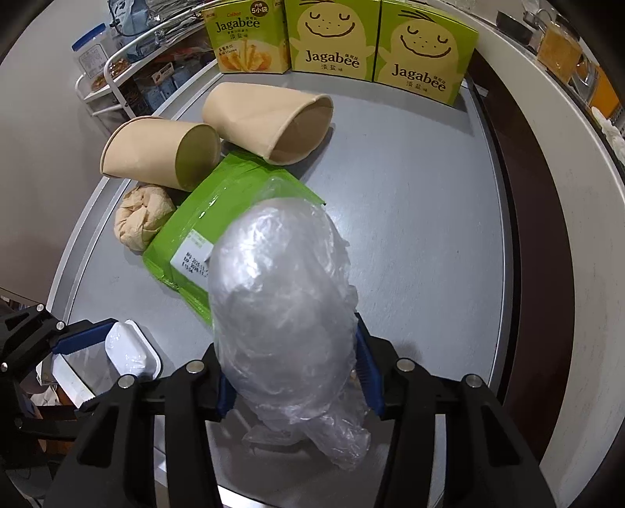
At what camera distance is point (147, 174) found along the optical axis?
0.458 ft

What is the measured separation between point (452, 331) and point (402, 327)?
3.6 cm

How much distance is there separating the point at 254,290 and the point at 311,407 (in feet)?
0.18

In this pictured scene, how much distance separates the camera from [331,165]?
0.568ft

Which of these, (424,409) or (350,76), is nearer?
(424,409)

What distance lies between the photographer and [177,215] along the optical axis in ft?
0.47

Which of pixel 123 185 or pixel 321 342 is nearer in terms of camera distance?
pixel 321 342

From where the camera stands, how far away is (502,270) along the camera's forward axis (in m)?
0.13

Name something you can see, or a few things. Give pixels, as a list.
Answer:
- crumpled clear plastic bag (281, 297)

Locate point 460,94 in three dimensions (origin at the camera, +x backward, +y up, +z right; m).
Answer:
(-0.212, 0.230, 0.218)

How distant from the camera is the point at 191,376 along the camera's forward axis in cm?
7.0

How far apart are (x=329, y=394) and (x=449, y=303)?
98 millimetres

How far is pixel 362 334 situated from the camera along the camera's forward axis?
9.7cm

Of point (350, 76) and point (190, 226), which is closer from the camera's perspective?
point (190, 226)

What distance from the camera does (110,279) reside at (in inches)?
6.14

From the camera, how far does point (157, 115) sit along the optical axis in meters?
0.20

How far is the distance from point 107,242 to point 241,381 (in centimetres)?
19.3

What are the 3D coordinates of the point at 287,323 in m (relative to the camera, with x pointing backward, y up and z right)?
(-0.071, -0.018, -0.004)
